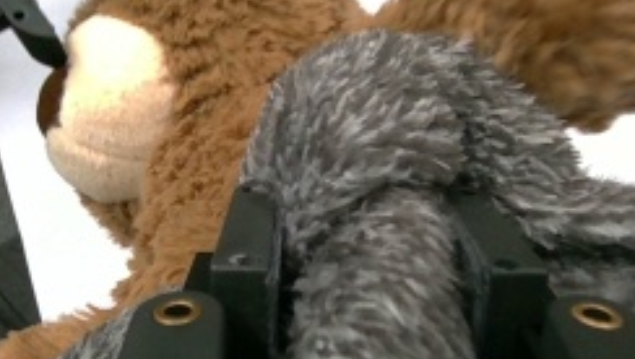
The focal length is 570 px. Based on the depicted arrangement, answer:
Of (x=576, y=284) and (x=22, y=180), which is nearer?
(x=576, y=284)

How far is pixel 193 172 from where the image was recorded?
15.9cm

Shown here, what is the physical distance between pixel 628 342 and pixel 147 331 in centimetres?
5.3

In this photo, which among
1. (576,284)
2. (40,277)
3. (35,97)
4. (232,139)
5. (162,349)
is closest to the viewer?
(162,349)

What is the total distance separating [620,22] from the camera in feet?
0.35

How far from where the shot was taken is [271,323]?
0.07m

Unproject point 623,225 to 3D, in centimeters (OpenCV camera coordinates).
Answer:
(4.6, 0.7, 8.7)

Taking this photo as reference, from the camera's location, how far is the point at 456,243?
0.263 feet

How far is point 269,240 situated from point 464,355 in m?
0.03

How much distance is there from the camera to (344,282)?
73 mm

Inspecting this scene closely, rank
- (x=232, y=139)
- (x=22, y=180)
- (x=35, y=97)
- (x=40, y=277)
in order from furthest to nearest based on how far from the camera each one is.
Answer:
(x=35, y=97), (x=22, y=180), (x=40, y=277), (x=232, y=139)

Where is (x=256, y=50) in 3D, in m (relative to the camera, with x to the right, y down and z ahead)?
(-0.019, -0.041, 0.178)

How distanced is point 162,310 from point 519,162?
0.200 ft

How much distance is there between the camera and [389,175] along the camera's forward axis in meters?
0.08

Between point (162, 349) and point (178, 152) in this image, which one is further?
point (178, 152)

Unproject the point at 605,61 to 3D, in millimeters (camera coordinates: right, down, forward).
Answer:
(55, -23, 110)

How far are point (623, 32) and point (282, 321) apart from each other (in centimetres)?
8.4

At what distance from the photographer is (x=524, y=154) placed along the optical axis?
95mm

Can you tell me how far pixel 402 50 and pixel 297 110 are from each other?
0.066ft

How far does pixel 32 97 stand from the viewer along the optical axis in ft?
1.07

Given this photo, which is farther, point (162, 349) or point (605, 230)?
point (605, 230)

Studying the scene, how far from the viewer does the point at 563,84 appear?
0.11m

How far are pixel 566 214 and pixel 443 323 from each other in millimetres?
34
